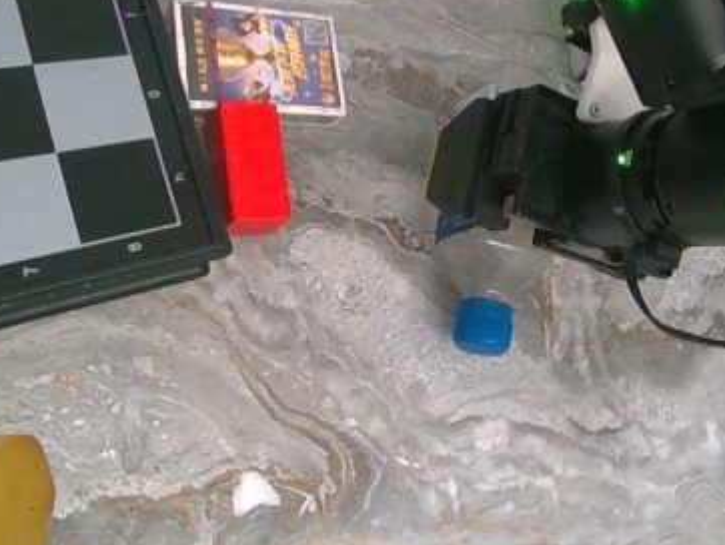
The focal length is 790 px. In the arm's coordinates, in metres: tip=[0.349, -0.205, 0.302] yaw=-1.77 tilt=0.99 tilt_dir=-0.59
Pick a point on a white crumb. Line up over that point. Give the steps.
White crumb: at (253, 495)
Where the gripper would land: (88, 520)
Gap right in the picture ≈ 0.068 m
Gap up in the picture ≈ 0.013 m
Picture right, in the arm's axes = (cos(yaw), sin(yaw)) = (cos(-1.77), sin(-1.77)) = (-0.198, -0.980)
Picture up, in the arm's axes = (-sin(yaw), cos(yaw)) = (0.980, -0.198)
Move = gap right × picture right + gap up × picture up = 0.068 × (-0.198, -0.980) + 0.013 × (0.980, -0.198) = (-0.001, -0.069) m
Target = tip + move = (0.349, -0.205) + (-0.001, -0.069) = (0.348, -0.274) m
Length of the move = √((-0.001)² + (-0.069)²) = 0.069 m
Lined up to begin with (within 0.02 m)? 0.069 ≥ 0.02, so no
